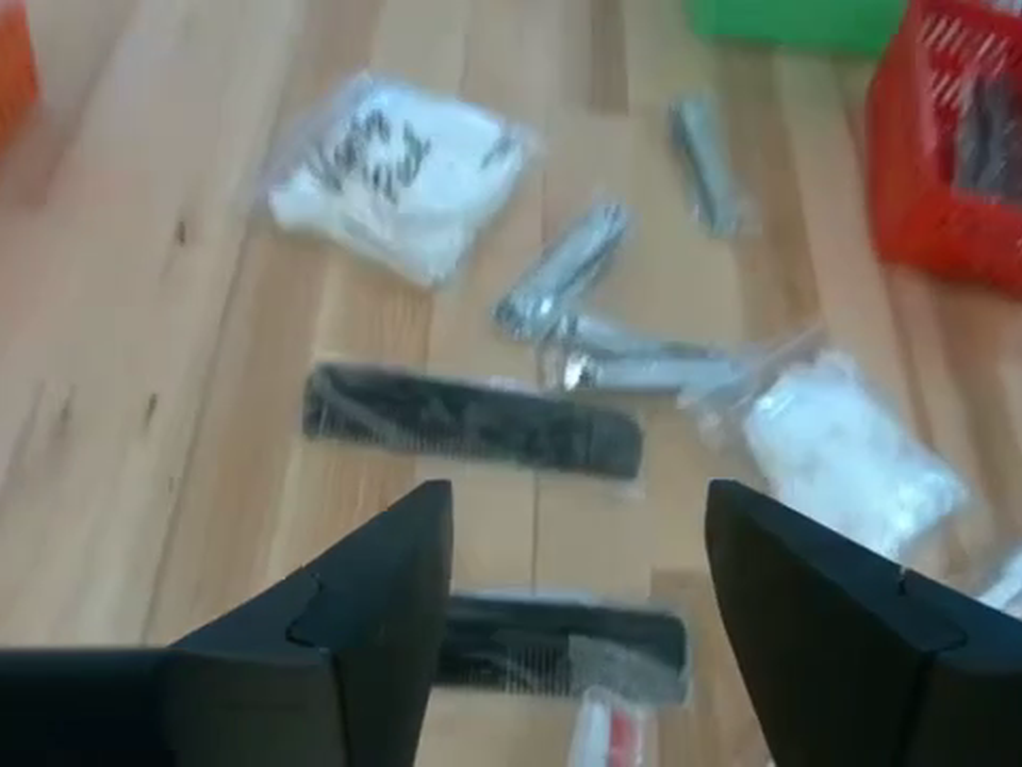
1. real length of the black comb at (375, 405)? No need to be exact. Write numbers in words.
five inches
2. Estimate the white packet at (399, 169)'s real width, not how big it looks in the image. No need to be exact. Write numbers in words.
four inches
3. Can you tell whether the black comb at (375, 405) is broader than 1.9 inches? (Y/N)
N
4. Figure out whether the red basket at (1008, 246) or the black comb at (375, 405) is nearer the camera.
the black comb
